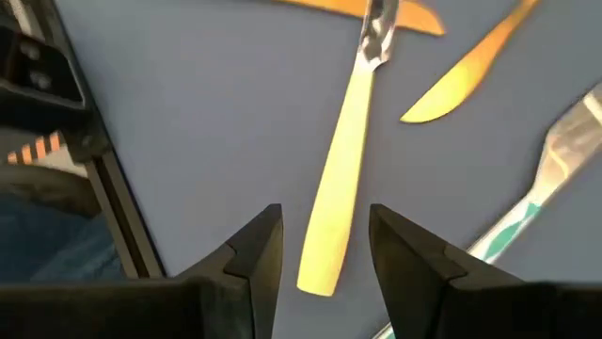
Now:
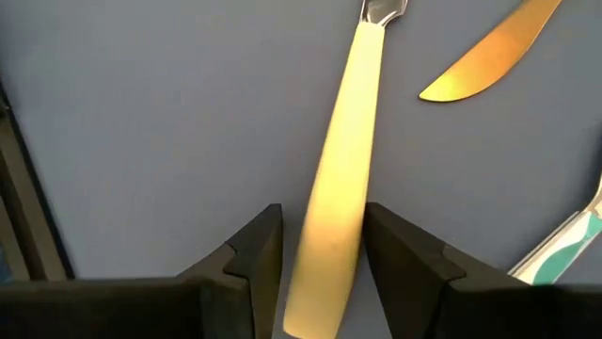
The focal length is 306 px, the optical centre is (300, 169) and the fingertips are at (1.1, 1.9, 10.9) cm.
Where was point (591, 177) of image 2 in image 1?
[530, 174]
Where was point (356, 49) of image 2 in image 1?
[351, 89]
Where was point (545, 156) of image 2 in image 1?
[495, 160]
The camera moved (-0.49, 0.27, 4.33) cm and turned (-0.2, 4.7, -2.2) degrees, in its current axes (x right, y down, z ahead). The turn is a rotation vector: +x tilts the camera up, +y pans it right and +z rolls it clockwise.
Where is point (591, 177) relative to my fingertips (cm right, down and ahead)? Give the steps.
Match in image 1: (530, 174)
Lens distortion: small
Without the rotation = (530, 174) rotated by (0.2, -4.7, 2.2) degrees = (493, 181)
Parallax in x = 493 - 591 = -98 px
Pixels from centre = 493 - 300 = 193 px
Depth = (focal length × move right - pixels from centre × move ahead) / parallax = (306 × (-0.49) - 193 × 4.33) / (-98) = (-149.94 - 835.69) / (-98) = -985.63 / (-98) = 10.1 cm
Right of the camera = (x - centre x) × depth / focal length = (591 - 300) × 10.1 / 306 = 9.6 cm
Down from the camera = (y - centre y) × depth / focal length = (177 - 169) × 10.1 / 306 = 0.3 cm
From the fingertips = (right, down, depth) - fingertips = (9.6, 0.3, 10.1) - (1.1, 1.9, 10.9) = (8.5, -1.6, -0.8) cm
Would the fingertips close on that exact spot? no
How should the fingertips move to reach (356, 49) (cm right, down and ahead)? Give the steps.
Match in image 1: (351, 89)
Lens distortion: small
Without the rotation = (351, 89) rotated by (0.2, -4.7, 2.2) degrees = (329, 90)
Parallax in y = 90 - 49 = 41 px
Pixels from centre = 90 - 169 = -79 px
Depth = (focal length × move down - pixels from centre × move ahead) / parallax = (306 × 0.27 - (-79) × 4.33) / 41 = (82.62 - (-342.07)) / 41 = 424.69 / 41 = 10.4 cm
Right of the camera = (x - centre x) × depth / focal length = (356 - 300) × 10.4 / 306 = 1.9 cm
Down from the camera = (y - centre y) × depth / focal length = (49 - 169) × 10.4 / 306 = -4.1 cm
From the fingertips = (right, down, depth) - fingertips = (1.9, -4.1, 10.4) - (1.1, 1.9, 10.9) = (0.8, -6.0, -0.5) cm
Would the fingertips close on that exact spot? no
